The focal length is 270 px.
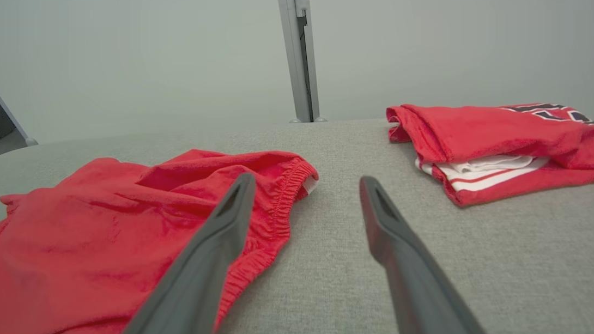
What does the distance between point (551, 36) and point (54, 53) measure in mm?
1227

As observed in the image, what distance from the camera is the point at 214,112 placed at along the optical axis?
0.756 meters

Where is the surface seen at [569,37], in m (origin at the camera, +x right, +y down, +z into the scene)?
(0.573, -0.272, 0.509)

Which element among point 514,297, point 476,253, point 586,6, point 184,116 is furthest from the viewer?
point 184,116

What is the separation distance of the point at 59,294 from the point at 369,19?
63.9 cm

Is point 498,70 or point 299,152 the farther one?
point 498,70

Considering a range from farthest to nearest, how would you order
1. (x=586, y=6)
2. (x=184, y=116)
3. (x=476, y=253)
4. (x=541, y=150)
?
1. (x=184, y=116)
2. (x=586, y=6)
3. (x=541, y=150)
4. (x=476, y=253)

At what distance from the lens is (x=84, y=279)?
0.186m

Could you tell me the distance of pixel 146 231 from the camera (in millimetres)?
217

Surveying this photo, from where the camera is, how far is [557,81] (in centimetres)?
55.8

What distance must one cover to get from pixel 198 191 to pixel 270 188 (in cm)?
5.9

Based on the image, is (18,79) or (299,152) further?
(18,79)

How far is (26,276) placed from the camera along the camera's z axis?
7.13 inches

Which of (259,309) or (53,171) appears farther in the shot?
(53,171)

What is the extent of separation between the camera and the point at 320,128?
0.394 meters

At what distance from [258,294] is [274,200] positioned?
70mm

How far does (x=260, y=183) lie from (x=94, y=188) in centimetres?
14.0

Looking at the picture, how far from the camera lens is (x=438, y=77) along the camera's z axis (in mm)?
603

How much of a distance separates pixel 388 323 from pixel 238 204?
12.7cm

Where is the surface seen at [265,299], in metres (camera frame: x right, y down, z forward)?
(-0.021, 0.088, 0.177)

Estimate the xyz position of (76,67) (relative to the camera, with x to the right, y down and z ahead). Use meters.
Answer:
(-0.618, -0.279, 0.758)

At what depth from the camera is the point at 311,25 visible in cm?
59.3

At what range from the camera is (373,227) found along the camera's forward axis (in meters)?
0.086
